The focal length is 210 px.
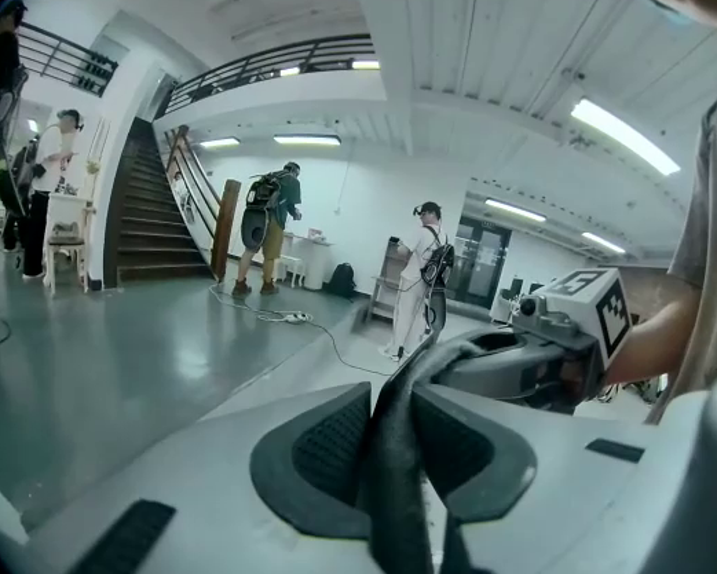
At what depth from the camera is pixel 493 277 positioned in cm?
516.7

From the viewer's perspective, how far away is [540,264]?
4.531m

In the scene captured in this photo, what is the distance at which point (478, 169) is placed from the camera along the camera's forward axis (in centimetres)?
299.5

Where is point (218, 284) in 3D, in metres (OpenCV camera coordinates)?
(-1.692, -0.032, 2.303)

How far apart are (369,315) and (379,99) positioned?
9.290 ft

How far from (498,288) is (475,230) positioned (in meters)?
1.767

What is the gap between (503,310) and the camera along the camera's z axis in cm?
499.4

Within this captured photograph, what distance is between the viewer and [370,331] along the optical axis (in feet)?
9.366

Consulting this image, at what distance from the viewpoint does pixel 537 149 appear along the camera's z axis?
1787 millimetres

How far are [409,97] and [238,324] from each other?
259.4 cm

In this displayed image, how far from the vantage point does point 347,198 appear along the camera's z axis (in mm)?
3327

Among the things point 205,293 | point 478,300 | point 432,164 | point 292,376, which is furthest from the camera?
point 478,300

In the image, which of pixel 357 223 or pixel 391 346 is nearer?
pixel 391 346

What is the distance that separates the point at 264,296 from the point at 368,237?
5.916ft

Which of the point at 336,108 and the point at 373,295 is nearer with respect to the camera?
the point at 336,108

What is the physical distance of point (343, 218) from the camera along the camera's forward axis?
11.049 feet

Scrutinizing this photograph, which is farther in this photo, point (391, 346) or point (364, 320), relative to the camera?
point (364, 320)

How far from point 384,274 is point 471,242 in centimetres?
361.3

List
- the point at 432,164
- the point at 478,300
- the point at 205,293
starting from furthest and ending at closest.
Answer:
1. the point at 478,300
2. the point at 432,164
3. the point at 205,293

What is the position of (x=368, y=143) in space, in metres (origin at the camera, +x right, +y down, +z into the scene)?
(0.114, -2.459, 3.158)

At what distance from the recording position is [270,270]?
2.401m

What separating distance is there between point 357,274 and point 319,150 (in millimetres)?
2380

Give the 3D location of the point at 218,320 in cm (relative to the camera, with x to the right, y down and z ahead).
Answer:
(-110.3, 25.5, 149.0)
